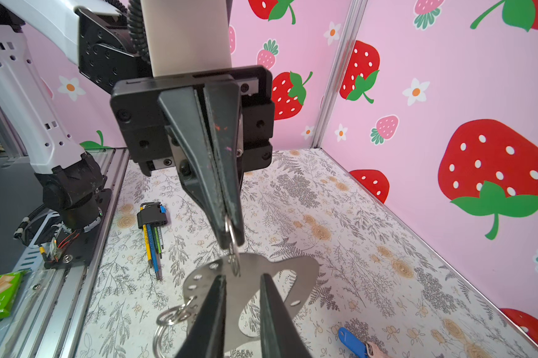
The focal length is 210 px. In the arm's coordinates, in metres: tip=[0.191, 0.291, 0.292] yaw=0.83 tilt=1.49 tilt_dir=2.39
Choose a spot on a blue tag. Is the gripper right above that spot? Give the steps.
Blue tag: pixel (351, 341)
Spot straight below the gripper: below the picture
Offset right in the picture: about 0.206 m
Offset up in the picture: about 0.086 m
Picture right, in the arm's axes = (cos(yaw), sin(yaw)) = (cos(0.83), sin(0.83)) = (0.675, 0.738)
Picture up, in the arm's axes = (-sin(yaw), cos(yaw)) = (-0.738, 0.675)
Move = offset right * picture right + offset up * picture up = 0.206 * (0.675, 0.738) + 0.086 * (-0.738, 0.675) = (0.076, 0.210) m
Target = tip + move = (0.191, 0.291) + (0.076, 0.210) = (0.267, 0.501) m
Distance to move = sqrt(0.076^2 + 0.210^2) = 0.223 m
Lined up (within 0.02 m)? 0.223 >= 0.02, so no
